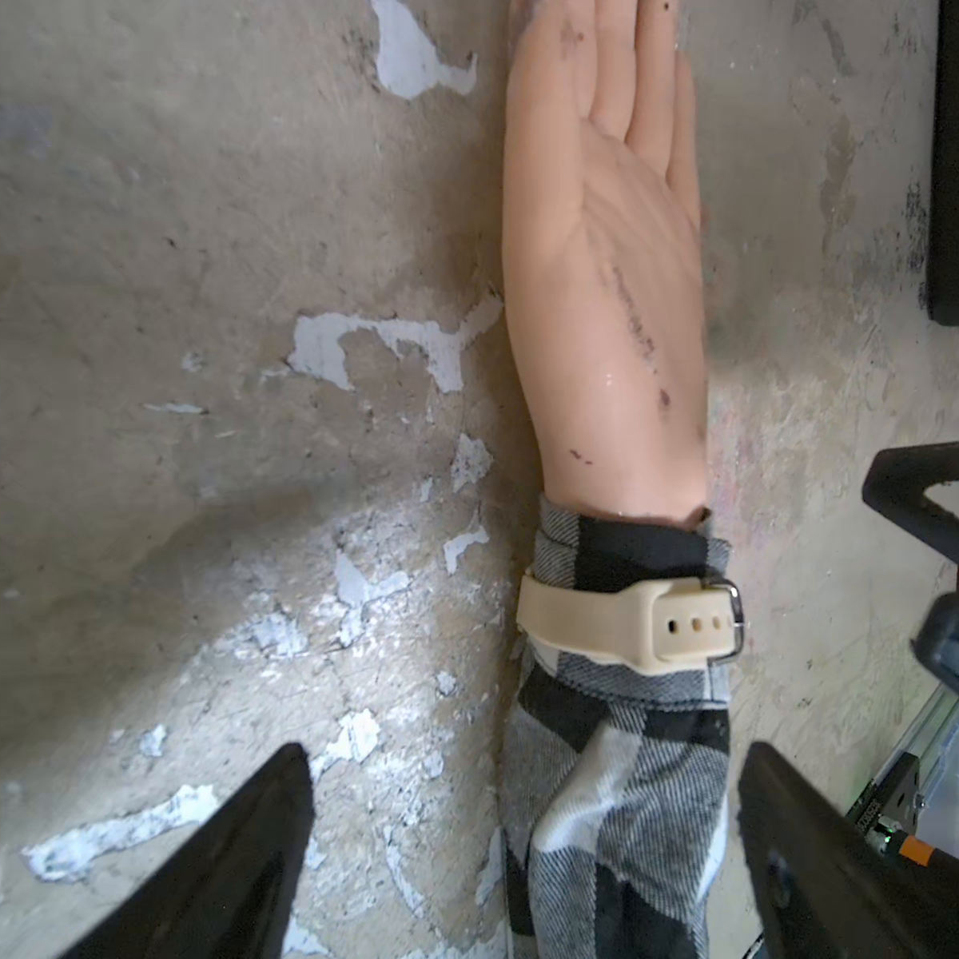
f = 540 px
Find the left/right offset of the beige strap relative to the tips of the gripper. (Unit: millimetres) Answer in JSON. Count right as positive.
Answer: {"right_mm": 30}
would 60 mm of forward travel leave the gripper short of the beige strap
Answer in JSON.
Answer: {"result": false}
